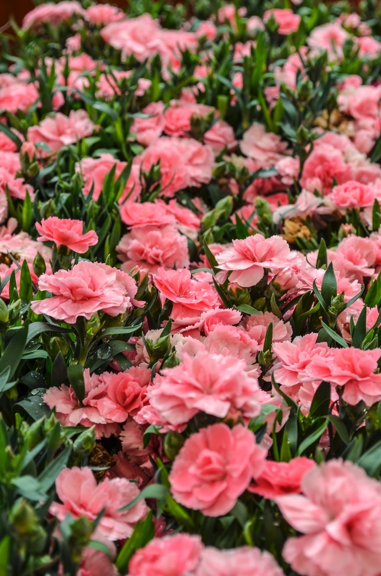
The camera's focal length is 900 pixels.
<question>distance from camera to the spot at (354, 487) in metres? Roughly is fine.</question>
<answer>0.38 m</answer>
<question>is the camera less than 1 m away from the carnation bud at (84, 443)</question>
<answer>Yes</answer>
<question>What distance separates the green leaf at (148, 494) from the camera in metres? Roughly is fine.</question>
<answer>0.42 m</answer>
<question>Say whether the light pink carnation at (203, 388) is located less than 0.19 m from the camera that shot this.</question>
<answer>No</answer>
<question>Give me the depth of the spot at (324, 403). In metres, please. Roughly is fine.</question>
<answer>0.47 m</answer>
<question>Find the distance between the spot at (314, 313) and the camera. In metres, please. Roughly is fine.</question>
<answer>0.55 m</answer>
